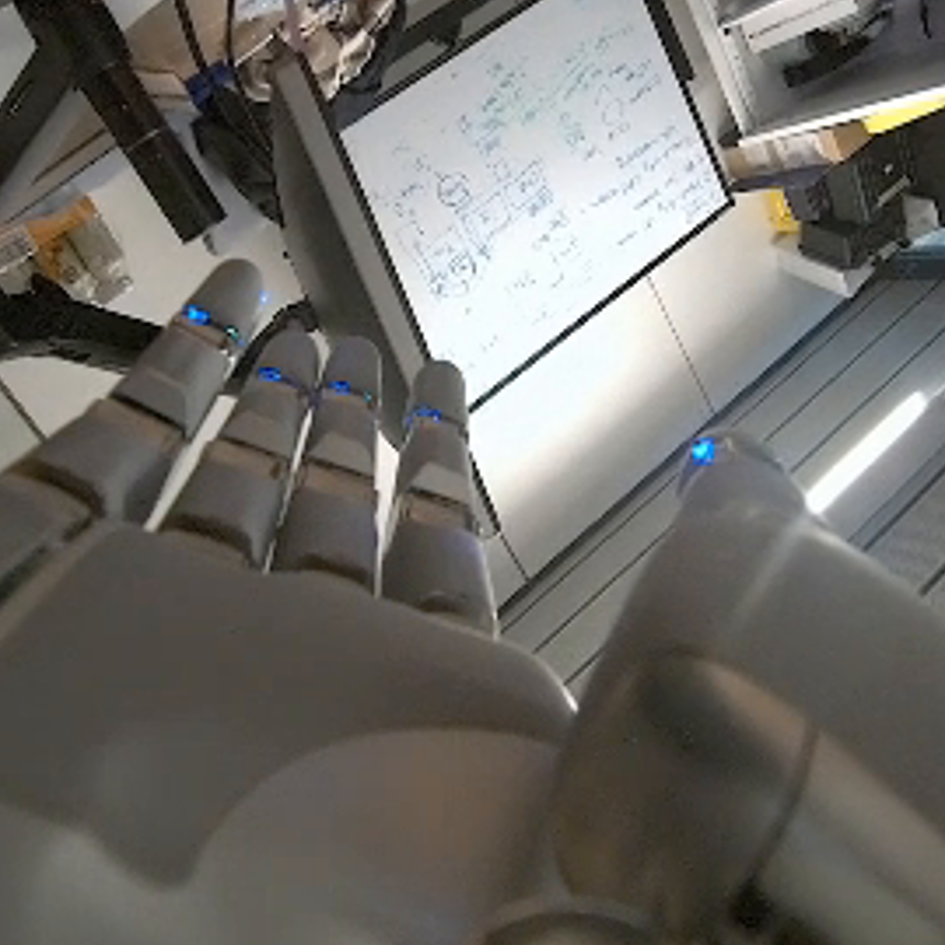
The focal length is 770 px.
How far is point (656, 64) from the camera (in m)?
2.354
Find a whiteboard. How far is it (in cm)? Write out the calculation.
Location: (533, 162)
Endpoints: (460, 56), (617, 291)
Size in the image = sqrt((617 - 460)^2 + (291 - 56)^2) = 283 px
Physical size: about 77.2 cm
Distance = focal length * physical size / size in the image = 770 * 77.2 / 283 = 210.0 cm
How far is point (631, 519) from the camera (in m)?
2.633
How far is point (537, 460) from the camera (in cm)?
258.2
